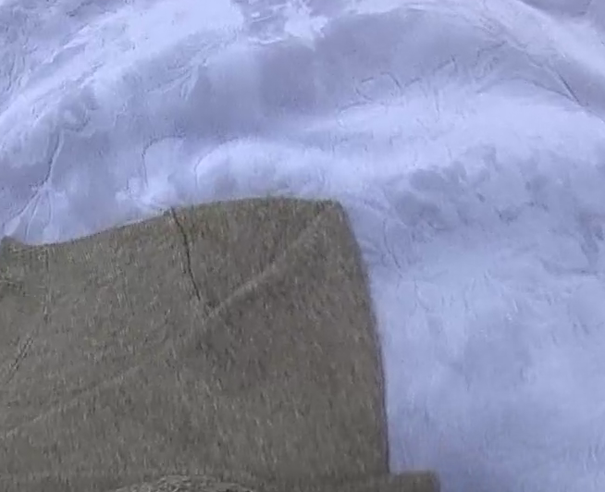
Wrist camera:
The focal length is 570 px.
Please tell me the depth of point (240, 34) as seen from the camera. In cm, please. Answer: 29.9 cm
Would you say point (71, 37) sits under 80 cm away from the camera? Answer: Yes
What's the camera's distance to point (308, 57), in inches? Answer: 11.1 in
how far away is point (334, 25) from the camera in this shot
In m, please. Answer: 0.287 m
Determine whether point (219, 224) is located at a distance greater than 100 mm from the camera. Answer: Yes
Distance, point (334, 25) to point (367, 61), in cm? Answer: 2.9 cm
